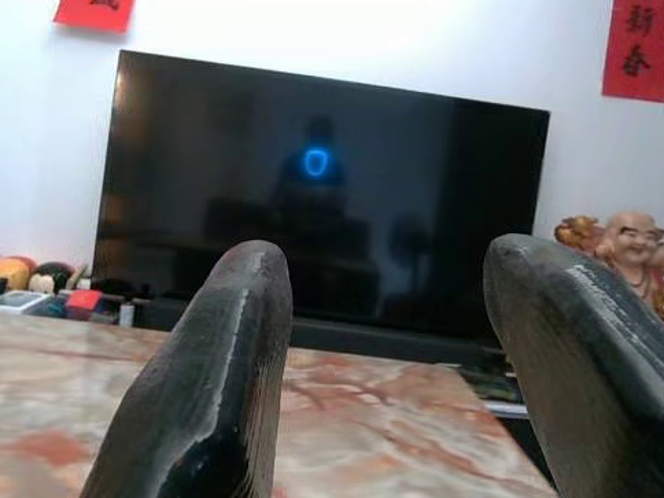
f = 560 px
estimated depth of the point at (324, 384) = 693mm
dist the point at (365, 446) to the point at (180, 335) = 507mm
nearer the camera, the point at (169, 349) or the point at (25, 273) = the point at (169, 349)
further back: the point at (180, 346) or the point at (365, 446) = the point at (365, 446)
